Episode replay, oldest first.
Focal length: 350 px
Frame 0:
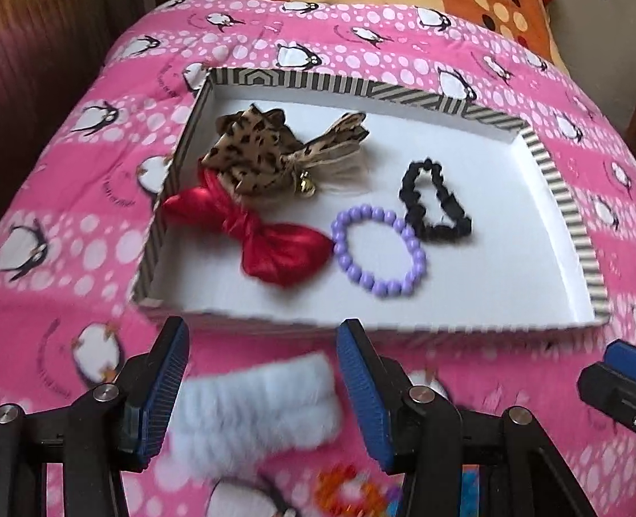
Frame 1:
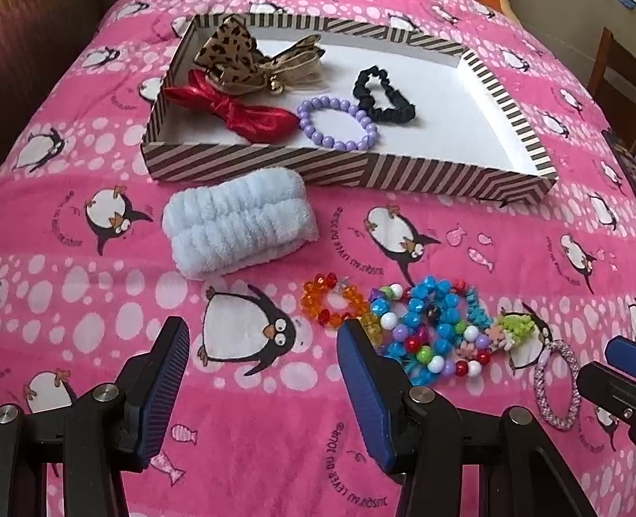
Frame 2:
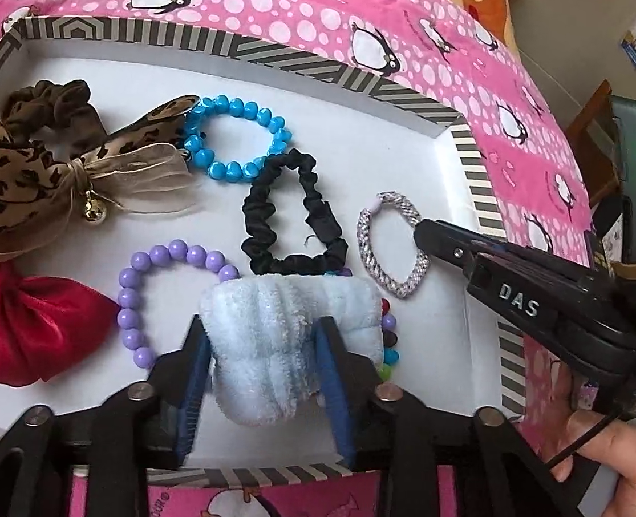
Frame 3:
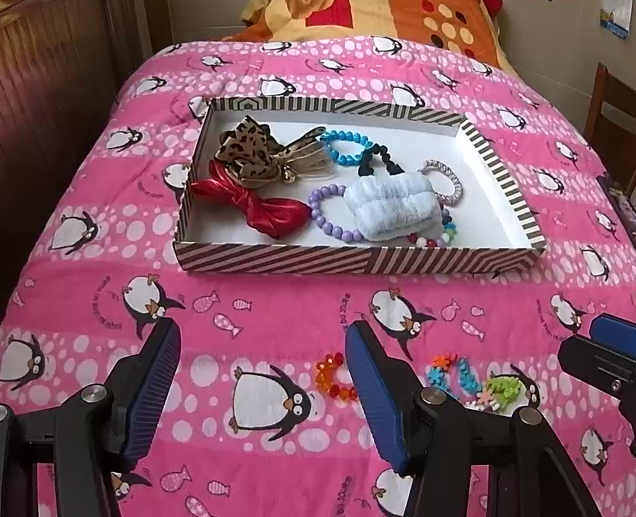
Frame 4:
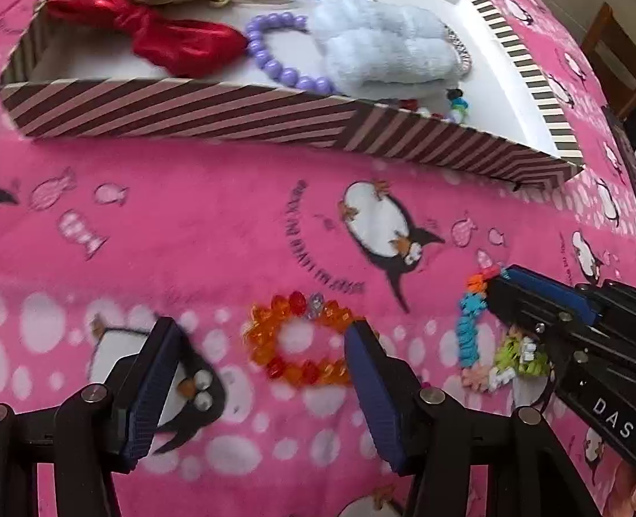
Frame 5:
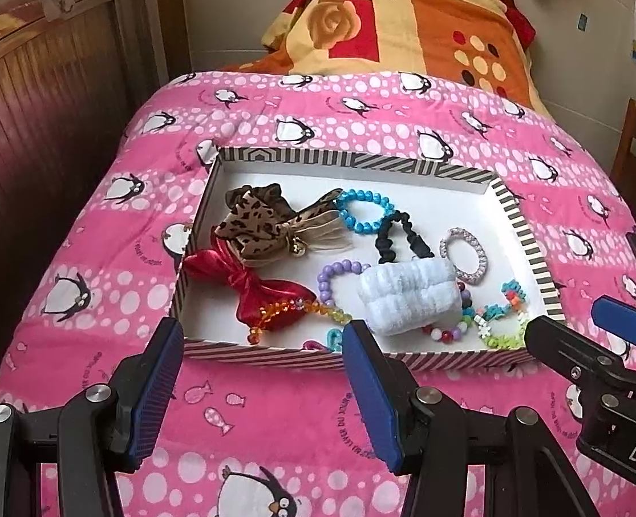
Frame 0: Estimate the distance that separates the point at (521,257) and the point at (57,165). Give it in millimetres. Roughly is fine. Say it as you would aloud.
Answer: Three hundred ninety millimetres.
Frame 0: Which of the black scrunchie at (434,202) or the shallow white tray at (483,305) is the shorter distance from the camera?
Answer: The shallow white tray.
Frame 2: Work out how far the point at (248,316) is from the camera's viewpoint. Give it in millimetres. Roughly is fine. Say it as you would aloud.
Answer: One hundred fourteen millimetres.
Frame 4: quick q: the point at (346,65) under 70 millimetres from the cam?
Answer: No.
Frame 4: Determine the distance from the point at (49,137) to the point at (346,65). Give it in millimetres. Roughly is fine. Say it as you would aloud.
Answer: One hundred thirty-five millimetres.
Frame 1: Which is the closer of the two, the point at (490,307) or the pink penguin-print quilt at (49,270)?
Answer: The pink penguin-print quilt at (49,270).
